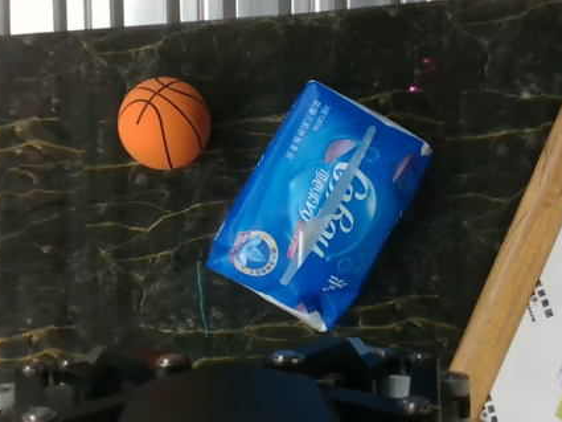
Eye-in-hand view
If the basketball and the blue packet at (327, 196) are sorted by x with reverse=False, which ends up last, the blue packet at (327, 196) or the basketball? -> the blue packet
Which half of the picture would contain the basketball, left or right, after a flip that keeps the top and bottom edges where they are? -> right
